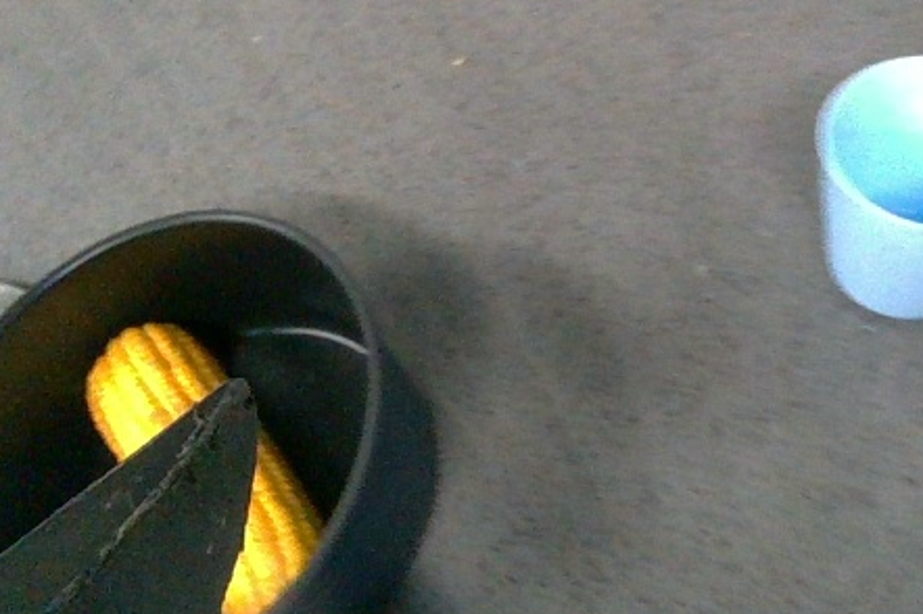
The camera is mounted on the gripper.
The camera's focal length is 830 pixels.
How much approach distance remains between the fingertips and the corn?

17.8 cm

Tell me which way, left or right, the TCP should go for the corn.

Left

